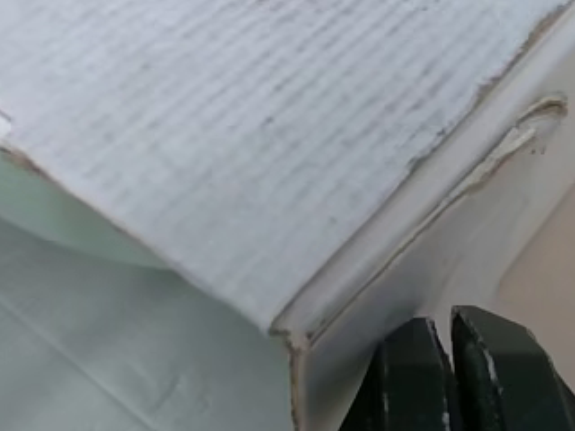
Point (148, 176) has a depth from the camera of 75mm.
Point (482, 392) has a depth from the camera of 70mm.
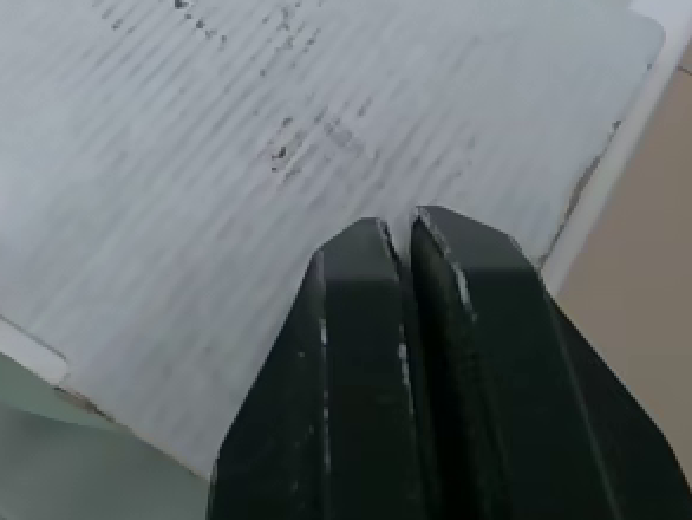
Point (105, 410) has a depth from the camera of 92mm.
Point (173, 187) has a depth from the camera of 107mm.
